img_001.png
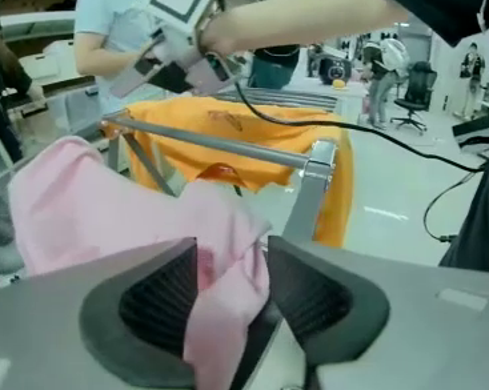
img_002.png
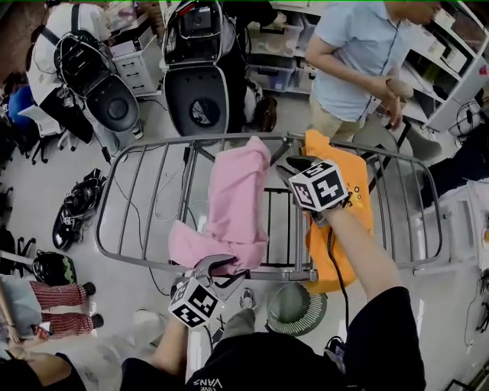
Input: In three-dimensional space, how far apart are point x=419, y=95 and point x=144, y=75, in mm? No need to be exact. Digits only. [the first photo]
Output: 3885
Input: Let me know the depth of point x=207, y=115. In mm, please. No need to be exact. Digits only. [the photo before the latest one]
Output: 383
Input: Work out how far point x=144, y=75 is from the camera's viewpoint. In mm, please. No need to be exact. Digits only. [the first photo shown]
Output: 207
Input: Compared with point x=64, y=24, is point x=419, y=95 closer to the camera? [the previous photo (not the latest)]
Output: no
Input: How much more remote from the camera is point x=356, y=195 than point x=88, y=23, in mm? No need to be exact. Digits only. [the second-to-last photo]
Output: 1148
